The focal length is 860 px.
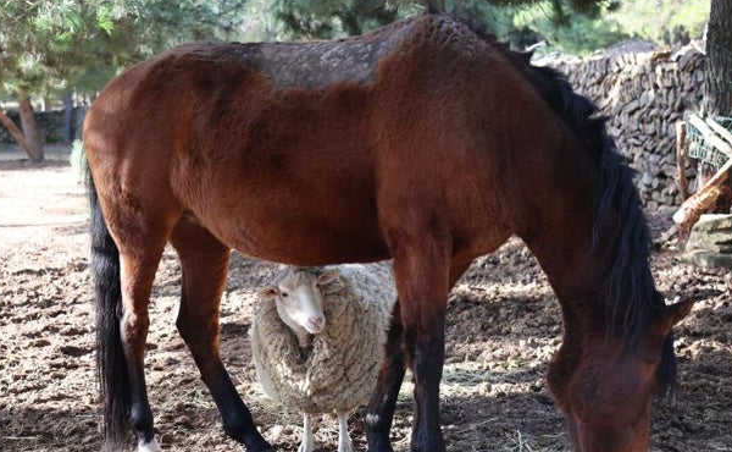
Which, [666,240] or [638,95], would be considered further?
[638,95]

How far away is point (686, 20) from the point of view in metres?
24.9

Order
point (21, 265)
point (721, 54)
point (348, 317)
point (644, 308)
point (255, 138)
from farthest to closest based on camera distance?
point (21, 265), point (721, 54), point (348, 317), point (255, 138), point (644, 308)

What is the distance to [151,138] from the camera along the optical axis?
14.0 ft

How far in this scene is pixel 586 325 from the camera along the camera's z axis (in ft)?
11.6

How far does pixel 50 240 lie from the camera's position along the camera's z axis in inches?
468

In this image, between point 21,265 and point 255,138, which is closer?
point 255,138

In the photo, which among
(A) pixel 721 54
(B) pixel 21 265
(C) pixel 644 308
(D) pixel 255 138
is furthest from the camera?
(B) pixel 21 265

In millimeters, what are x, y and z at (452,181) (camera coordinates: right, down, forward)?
(355, -184, 3570)

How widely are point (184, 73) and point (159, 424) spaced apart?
1.99m

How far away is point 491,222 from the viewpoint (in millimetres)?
3620

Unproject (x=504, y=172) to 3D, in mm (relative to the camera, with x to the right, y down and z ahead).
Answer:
(574, -220, 3585)

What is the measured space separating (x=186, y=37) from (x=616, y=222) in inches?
326

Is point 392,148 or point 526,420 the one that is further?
point 526,420

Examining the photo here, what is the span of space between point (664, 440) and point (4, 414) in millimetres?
3656

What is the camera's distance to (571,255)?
11.7 ft

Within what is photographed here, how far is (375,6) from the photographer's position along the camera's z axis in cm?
1053

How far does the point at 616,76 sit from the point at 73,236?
798cm

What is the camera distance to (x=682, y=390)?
195 inches

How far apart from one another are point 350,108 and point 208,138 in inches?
30.2

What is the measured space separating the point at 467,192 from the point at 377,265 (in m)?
2.05

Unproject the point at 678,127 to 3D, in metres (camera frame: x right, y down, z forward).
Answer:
(3.35, -1.05, 9.25)

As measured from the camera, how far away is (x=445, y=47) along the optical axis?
3774 mm
